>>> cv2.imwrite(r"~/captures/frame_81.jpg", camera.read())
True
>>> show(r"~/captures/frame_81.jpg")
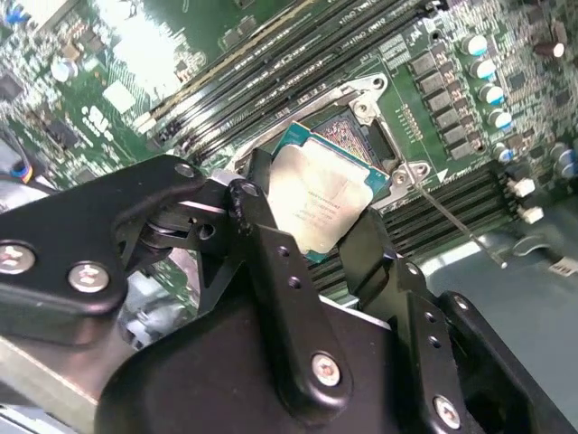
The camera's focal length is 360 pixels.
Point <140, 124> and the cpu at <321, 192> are 4.5in apart.
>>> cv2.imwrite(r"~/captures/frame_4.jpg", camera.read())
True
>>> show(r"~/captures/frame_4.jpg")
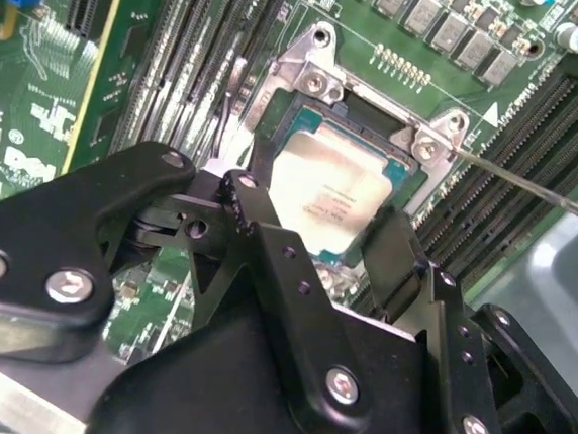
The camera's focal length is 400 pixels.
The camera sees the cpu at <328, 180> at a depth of 5.8in.
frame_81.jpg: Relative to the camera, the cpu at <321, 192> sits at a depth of 5.6in.
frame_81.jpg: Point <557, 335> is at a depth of 6.4in.
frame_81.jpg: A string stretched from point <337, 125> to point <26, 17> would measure 6.2in.
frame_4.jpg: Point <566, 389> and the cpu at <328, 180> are 3.7in apart.
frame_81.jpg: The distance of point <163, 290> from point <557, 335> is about 9.9in.
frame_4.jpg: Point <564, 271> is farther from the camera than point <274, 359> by 3.3in.
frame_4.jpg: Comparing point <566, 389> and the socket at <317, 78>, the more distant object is the socket at <317, 78>.
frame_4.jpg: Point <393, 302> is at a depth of 4.8in.
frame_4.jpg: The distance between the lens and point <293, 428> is 2.4in.
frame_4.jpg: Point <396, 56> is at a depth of 5.2in.
